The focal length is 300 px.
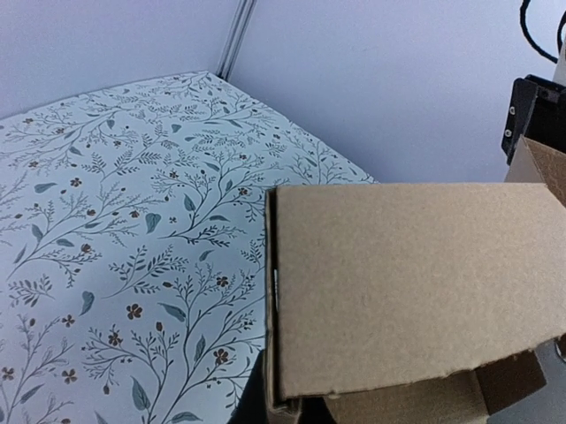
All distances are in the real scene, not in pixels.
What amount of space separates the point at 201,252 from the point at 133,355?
147 mm

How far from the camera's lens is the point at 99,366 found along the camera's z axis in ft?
0.687

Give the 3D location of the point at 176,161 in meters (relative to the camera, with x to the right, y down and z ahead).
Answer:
(-0.161, -0.072, 0.443)

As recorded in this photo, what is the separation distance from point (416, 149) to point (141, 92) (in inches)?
24.13

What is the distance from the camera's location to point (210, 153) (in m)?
0.488

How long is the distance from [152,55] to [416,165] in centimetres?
64.5

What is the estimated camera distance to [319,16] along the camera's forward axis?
0.609 meters

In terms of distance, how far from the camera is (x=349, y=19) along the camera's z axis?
0.579 m

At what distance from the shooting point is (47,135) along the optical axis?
0.369m

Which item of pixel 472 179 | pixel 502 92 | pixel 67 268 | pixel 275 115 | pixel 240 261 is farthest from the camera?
pixel 275 115

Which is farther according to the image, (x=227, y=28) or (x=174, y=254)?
(x=227, y=28)

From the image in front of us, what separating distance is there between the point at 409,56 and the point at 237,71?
469 mm

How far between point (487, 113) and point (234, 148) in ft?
1.711

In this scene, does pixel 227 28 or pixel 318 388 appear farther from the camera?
pixel 227 28

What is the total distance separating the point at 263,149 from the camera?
1.825 ft

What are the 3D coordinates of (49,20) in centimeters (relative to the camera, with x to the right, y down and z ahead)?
(-37.9, -30.7, 32.5)

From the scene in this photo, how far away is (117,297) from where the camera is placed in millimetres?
263

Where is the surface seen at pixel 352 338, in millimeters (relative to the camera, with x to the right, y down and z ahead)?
(13, 23, 48)

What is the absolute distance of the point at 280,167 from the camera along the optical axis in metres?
0.536

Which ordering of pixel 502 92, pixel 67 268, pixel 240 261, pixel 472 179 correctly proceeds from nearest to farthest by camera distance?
pixel 67 268
pixel 240 261
pixel 502 92
pixel 472 179

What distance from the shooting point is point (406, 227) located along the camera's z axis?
6.9 centimetres

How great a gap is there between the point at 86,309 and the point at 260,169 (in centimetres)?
35.2
